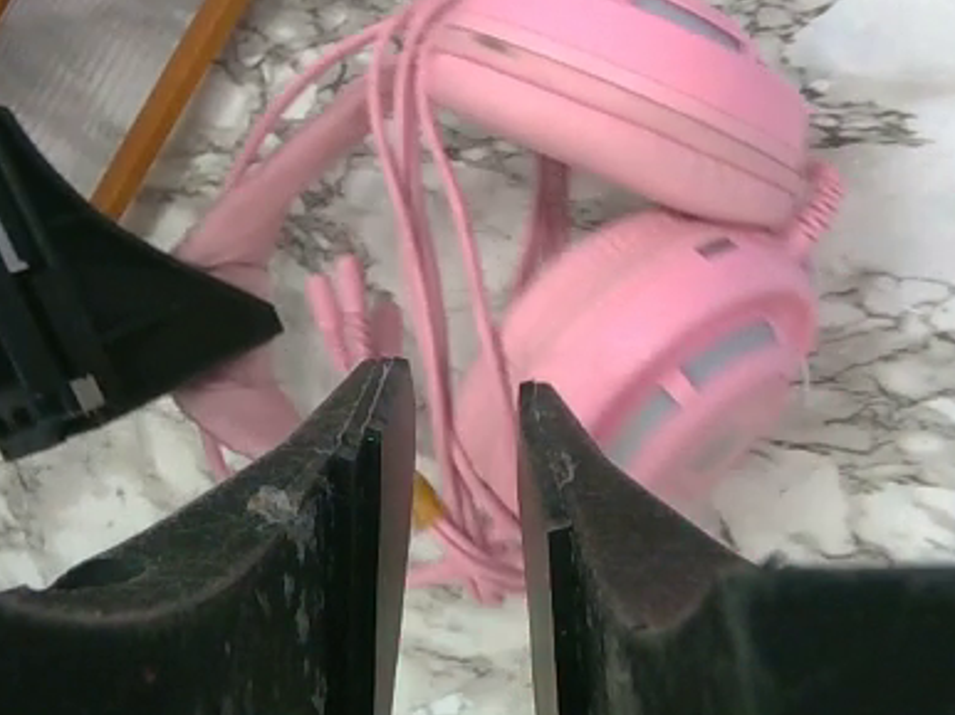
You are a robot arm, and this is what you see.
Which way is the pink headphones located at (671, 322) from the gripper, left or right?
Right

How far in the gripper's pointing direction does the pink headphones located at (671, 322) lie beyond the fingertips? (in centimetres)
5.5 cm

